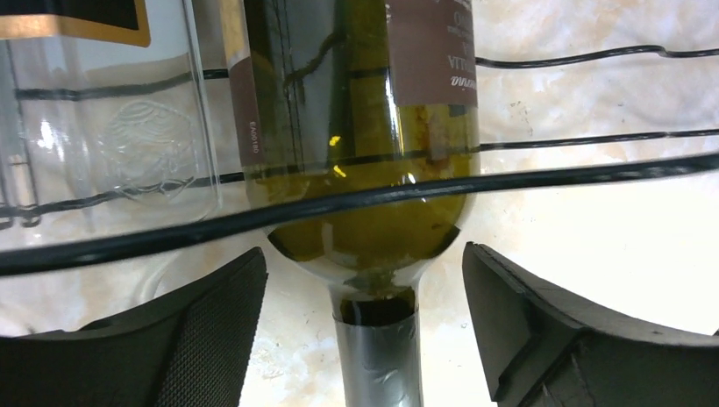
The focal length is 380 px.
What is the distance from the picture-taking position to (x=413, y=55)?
0.291 ft

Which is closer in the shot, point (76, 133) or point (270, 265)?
point (76, 133)

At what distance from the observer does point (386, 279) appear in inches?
4.27

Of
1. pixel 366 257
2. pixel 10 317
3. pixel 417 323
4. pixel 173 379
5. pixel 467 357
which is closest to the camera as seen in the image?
pixel 173 379

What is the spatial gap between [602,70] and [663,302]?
14.2cm

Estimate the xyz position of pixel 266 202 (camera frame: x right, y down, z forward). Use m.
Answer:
(-0.025, 0.000, 0.102)

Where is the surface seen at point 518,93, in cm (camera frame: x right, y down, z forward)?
(7.8, -5.4, 18.4)

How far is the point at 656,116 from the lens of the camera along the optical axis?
0.200m

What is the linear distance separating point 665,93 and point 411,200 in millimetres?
193

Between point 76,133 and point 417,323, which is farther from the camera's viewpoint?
point 417,323

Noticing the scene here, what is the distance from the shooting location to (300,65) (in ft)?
0.302

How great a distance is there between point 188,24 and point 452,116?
8.7cm

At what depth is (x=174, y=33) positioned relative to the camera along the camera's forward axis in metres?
0.110

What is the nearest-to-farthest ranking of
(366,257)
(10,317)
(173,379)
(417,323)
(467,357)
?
(173,379) → (366,257) → (417,323) → (10,317) → (467,357)

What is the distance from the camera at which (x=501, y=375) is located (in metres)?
0.109

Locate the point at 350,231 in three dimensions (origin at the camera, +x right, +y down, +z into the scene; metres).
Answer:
(-0.002, 0.007, 0.096)

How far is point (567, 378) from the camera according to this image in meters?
0.074

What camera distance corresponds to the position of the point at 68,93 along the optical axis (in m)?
0.080

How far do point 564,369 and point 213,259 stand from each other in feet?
0.468

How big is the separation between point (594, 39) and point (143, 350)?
0.226m

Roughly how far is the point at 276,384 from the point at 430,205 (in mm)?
134

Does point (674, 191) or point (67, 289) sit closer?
point (67, 289)

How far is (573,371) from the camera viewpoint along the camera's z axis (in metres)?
0.073
